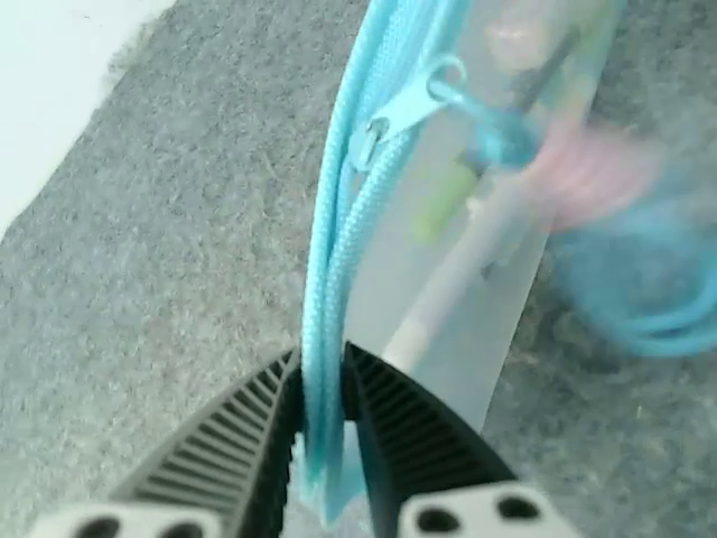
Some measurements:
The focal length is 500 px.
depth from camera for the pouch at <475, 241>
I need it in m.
roughly 0.181 metres
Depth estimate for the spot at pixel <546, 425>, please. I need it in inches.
roughly 7.1 inches
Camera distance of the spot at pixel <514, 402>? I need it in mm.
roughly 186 millimetres
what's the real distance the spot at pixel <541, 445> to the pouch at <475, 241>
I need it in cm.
roughly 7.6 centimetres
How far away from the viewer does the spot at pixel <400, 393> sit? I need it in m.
roughly 0.107 metres
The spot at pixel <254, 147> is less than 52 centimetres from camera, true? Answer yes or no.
yes
